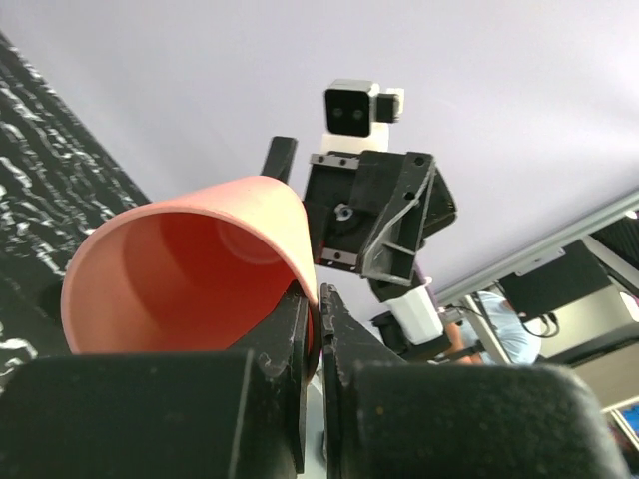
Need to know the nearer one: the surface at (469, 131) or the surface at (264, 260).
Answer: That's the surface at (264, 260).
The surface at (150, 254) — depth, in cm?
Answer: 17 cm, roughly.
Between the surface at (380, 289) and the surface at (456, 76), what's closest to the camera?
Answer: The surface at (380, 289).
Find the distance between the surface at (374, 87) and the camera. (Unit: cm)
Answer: Depth: 32 cm.
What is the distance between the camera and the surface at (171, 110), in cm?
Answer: I'd say 75 cm.
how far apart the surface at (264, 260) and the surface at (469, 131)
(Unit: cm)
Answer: About 61 cm, straight-line.
